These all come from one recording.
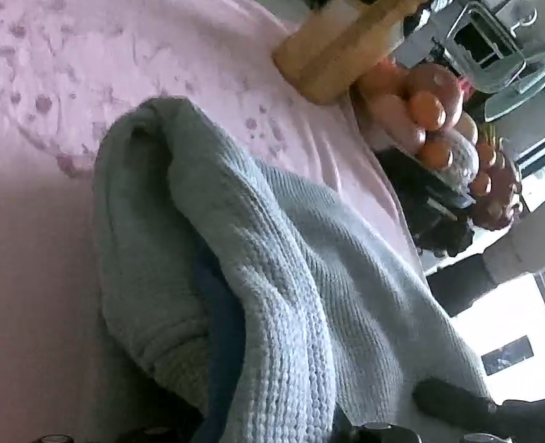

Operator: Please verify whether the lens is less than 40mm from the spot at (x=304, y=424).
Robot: No
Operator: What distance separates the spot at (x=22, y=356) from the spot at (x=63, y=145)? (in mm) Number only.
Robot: 129
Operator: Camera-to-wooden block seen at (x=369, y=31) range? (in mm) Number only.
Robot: 454
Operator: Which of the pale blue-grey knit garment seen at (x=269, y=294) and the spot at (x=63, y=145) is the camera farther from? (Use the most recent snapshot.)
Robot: spot at (x=63, y=145)
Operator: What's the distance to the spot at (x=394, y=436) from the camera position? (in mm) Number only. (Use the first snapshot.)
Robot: 95
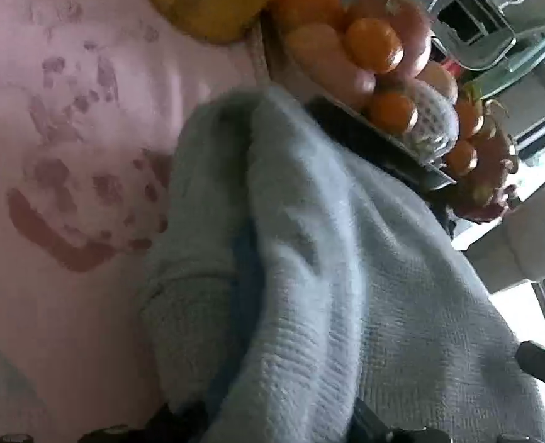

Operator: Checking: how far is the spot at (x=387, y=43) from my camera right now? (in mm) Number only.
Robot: 350
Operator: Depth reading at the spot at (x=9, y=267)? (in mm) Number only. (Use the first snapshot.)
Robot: 191
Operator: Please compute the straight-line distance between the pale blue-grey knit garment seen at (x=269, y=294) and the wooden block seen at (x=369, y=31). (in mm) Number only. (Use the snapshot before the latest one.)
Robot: 414
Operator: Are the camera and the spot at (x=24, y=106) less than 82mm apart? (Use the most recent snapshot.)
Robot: No
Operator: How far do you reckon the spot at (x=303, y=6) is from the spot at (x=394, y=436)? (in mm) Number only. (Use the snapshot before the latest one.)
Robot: 2389
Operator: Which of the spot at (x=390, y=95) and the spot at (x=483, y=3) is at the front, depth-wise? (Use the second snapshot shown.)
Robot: spot at (x=390, y=95)
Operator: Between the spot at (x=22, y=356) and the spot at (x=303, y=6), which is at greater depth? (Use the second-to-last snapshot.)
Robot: spot at (x=303, y=6)
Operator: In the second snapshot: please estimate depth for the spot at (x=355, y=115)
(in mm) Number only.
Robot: 380
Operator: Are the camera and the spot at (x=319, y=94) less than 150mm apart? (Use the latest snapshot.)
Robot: No
